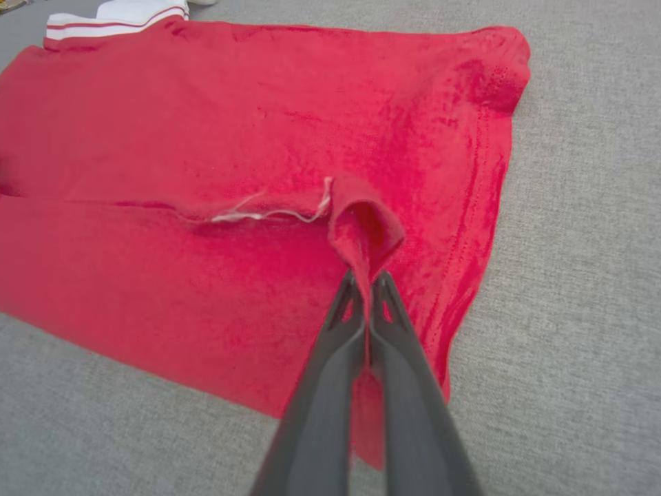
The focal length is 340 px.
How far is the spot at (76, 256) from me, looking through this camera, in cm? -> The z-distance from the camera to the spot at (76, 256) is 19.3 cm.
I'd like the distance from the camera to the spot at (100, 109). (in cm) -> From the viewpoint of this photo, the spot at (100, 109) is 25.4 cm away.
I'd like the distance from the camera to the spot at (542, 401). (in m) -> The estimated depth of the spot at (542, 401) from the camera is 0.124 m.
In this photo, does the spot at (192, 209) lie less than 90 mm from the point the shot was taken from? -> No.
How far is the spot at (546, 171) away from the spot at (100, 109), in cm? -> The spot at (546, 171) and the spot at (100, 109) are 29.8 cm apart.
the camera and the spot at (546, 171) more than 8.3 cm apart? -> Yes.
